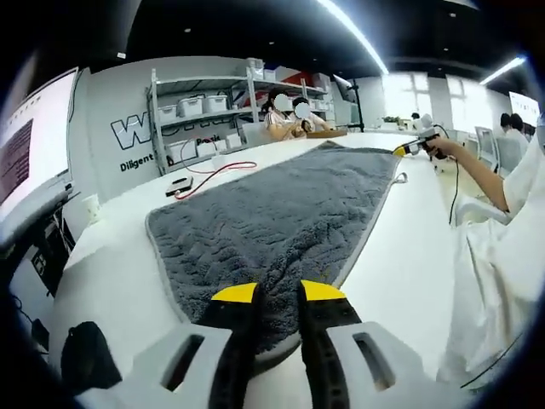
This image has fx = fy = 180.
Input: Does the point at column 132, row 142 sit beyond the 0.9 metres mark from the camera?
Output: yep
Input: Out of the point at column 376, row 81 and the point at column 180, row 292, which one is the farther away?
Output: point at column 376, row 81
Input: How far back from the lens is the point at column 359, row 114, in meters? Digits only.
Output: 1.90
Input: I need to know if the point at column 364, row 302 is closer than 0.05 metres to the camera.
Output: nope
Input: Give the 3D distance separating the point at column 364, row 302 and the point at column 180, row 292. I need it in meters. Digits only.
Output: 0.14
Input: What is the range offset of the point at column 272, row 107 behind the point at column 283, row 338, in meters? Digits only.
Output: 1.50
